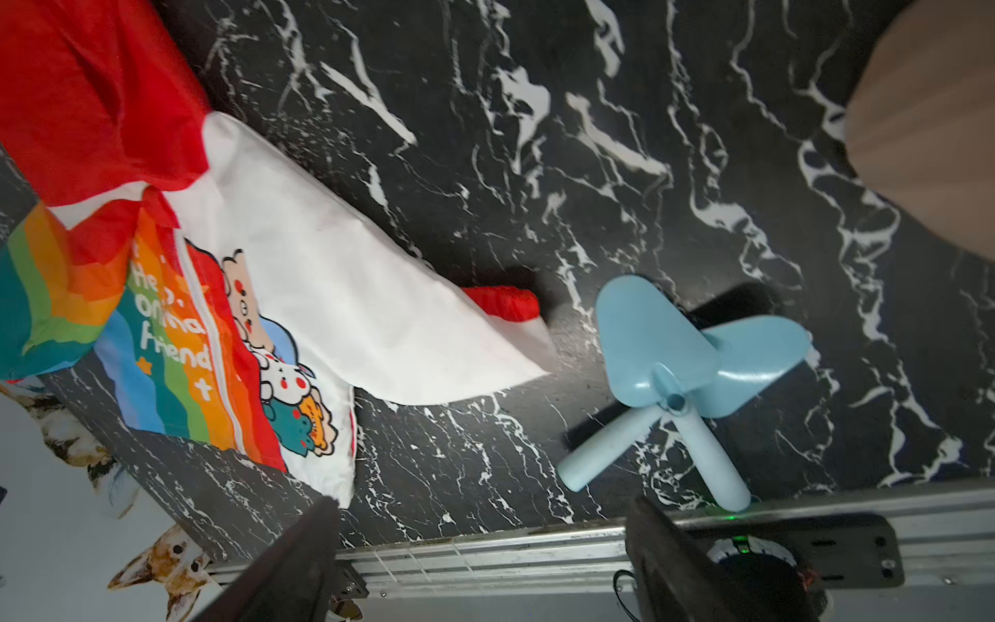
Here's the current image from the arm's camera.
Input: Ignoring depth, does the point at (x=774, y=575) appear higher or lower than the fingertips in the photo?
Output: lower
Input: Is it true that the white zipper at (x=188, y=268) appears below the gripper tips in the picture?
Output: no
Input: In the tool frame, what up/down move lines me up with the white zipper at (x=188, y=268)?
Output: 0.029 m down
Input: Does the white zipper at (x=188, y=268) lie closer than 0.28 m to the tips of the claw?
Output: no
